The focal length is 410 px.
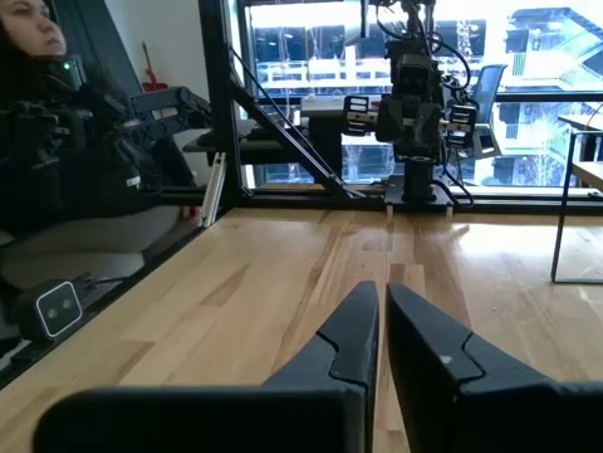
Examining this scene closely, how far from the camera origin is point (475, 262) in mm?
531

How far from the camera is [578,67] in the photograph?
3.09 m

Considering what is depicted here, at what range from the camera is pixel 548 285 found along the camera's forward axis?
1.512ft

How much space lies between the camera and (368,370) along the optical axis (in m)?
0.06

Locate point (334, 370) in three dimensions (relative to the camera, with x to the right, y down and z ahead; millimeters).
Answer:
(5, 22, 61)

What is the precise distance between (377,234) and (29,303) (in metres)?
0.45

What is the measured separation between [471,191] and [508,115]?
2.98 m

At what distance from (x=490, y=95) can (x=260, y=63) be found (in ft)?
6.42

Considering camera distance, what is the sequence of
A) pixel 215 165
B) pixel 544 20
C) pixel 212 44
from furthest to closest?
pixel 544 20, pixel 215 165, pixel 212 44

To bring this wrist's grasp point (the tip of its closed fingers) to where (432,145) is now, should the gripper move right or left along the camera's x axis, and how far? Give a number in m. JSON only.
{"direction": "right", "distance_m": 0.165}

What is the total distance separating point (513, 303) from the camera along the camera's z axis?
43.0cm

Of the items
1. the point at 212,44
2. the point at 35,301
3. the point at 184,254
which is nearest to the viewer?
the point at 35,301

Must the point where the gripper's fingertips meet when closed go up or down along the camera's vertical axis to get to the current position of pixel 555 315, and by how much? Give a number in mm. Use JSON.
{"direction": "down", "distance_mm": 76}

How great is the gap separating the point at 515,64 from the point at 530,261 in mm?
3373

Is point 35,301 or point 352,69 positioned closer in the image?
point 35,301

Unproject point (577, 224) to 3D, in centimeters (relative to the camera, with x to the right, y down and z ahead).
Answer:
(46.1, -0.3, 63.0)

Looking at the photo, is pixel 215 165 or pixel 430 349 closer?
pixel 430 349

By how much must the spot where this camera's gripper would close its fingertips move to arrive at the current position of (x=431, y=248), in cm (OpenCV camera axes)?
(16.8, 1.4, 47.3)

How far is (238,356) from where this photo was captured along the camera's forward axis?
38.8 cm

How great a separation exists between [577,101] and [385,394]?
3.79 m

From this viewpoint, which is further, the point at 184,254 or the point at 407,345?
the point at 184,254

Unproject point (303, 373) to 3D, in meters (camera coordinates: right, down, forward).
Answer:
(0.000, 0.022, 0.061)

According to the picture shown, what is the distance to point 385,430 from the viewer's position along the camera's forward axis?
0.29m

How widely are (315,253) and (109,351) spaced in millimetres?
285

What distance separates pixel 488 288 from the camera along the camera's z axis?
0.47m

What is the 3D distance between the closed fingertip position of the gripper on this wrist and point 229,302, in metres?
0.39

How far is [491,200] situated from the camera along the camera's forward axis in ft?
2.36
